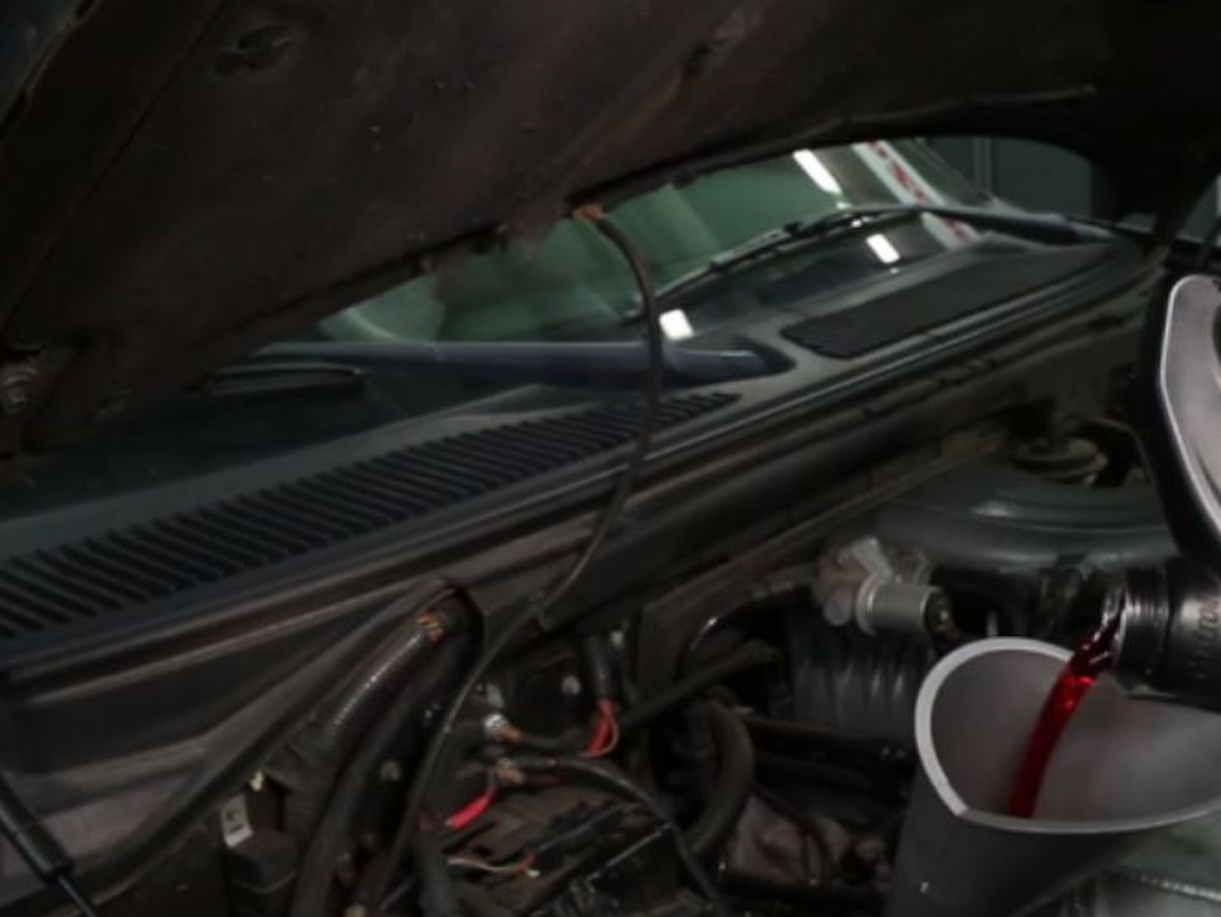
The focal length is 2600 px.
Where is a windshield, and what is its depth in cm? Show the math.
Location: (670, 241)
Edge pixels: (314, 340), (967, 180)
Apparent size = √((967 − 314)² + (340 − 180)²) = 672 px
True size ≈ 52.1 cm
Distance from the camera = focal length × true size ÷ apparent size = 2600 × 52.1 ÷ 672 = 201.6 cm
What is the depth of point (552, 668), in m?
1.551
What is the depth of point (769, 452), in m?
1.691
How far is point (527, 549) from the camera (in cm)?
152.1
